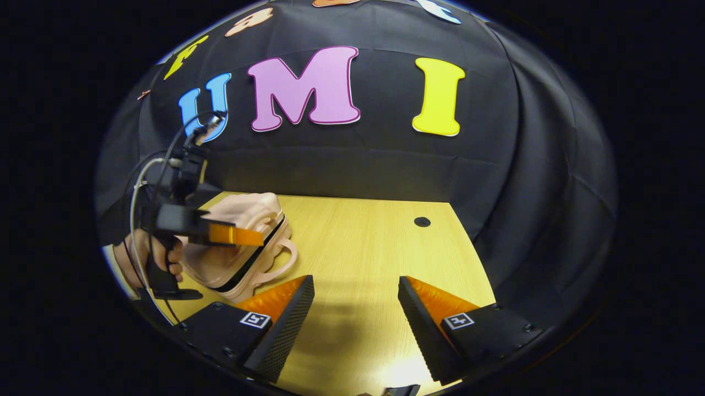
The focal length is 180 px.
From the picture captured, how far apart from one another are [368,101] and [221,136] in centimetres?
58.4

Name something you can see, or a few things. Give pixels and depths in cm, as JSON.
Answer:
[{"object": "table", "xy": [374, 242], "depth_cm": 48.0}, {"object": "suitcase", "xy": [237, 251], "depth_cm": 28.4}]

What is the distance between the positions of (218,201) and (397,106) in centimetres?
87.9

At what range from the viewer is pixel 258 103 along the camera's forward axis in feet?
1.425

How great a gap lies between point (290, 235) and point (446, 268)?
1.452 ft

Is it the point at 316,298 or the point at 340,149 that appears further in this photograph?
the point at 340,149

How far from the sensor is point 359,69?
371mm

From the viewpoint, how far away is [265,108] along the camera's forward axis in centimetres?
44.7

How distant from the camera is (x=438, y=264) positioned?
386 mm

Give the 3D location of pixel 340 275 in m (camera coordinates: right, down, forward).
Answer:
(-0.032, 0.192, 0.378)

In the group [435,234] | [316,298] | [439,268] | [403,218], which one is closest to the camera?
[316,298]

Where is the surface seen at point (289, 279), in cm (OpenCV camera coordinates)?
(-15.1, 20.5, 36.3)

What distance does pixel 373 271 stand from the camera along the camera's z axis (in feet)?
1.263

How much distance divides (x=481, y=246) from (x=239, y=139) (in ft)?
3.870

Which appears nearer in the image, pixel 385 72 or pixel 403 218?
pixel 385 72

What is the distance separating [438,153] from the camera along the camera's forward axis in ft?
1.715

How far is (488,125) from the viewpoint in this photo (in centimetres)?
43.5

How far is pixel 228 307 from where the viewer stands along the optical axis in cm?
6.4
